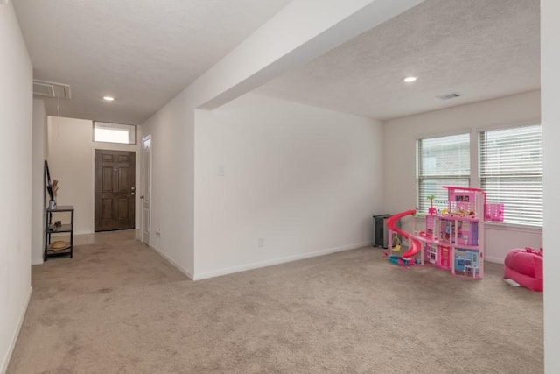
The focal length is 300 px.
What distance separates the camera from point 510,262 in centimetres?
365

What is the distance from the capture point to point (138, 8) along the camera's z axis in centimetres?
216

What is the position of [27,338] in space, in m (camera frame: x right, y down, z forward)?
(-1.98, 1.19, 2.32)

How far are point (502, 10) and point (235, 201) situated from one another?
3.31 metres

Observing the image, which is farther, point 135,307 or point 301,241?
point 301,241

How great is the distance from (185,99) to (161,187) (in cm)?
169

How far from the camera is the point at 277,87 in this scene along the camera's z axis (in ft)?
12.9

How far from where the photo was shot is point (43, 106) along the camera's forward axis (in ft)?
14.7

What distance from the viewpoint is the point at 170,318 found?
105 inches

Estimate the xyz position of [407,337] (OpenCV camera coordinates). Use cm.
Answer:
(101, 119, 235)

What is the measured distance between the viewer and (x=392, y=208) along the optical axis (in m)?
5.92

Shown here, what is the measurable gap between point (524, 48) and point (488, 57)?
28cm

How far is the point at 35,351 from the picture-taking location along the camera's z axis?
7.07 feet

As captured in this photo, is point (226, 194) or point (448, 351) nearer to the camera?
point (448, 351)

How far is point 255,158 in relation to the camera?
14.0ft

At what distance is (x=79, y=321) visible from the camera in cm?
262

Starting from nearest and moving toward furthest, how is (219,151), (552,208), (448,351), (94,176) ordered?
1. (552,208)
2. (448,351)
3. (219,151)
4. (94,176)

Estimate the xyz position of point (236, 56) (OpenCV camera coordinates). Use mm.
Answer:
(-404, -1217, 2762)

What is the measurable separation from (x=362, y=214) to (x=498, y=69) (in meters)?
3.09

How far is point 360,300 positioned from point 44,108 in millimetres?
5289

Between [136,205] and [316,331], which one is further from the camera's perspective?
[136,205]

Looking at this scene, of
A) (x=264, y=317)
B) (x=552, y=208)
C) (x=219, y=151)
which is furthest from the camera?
(x=219, y=151)

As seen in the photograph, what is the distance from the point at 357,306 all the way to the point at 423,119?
153 inches
